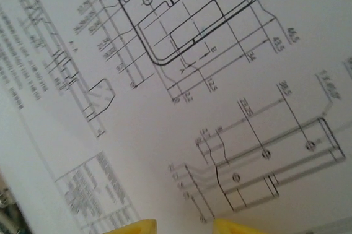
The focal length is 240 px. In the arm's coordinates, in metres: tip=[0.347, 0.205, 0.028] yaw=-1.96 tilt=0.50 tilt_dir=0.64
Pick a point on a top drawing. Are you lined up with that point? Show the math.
Top drawing: pixel (197, 37)
Where the gripper would land: (197, 215)
Gap right in the image ≈ 0.000 m
Gap up in the image ≈ 0.071 m
Image right, in the arm's axes = (cos(yaw), sin(yaw)) = (cos(-1.96), sin(-1.96)) = (-0.379, -0.925)
Image up, in the arm's axes = (-sin(yaw), cos(yaw)) = (0.925, -0.379)
Move = gap right * image right + gap up * image up = 0.000 * (-0.379, -0.925) + 0.071 * (0.925, -0.379) = (0.066, -0.027) m
Goal = tip + move = (0.347, 0.205) + (0.066, -0.027) = (0.413, 0.178) m
Length of the move = sqrt(0.066^2 + (-0.027)^2) = 0.071 m
Lined up (within 0.02 m)? 0.071 >= 0.02, so no
